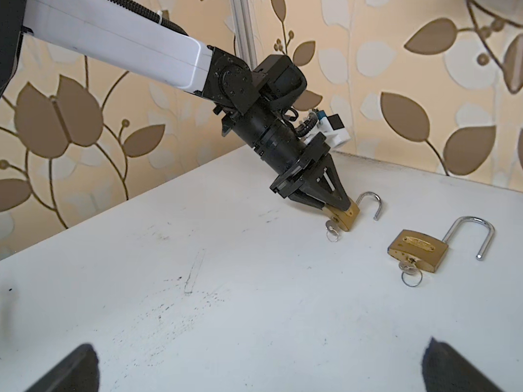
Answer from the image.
Side offset from my fingertips to the tiny key at <331, 229> in millimeters? Count left as positive.
-107
How far in front of the tool tip does the tiny key at <331, 229> sit along the gripper's axis, ignoring sideways offset in millimeters?
337
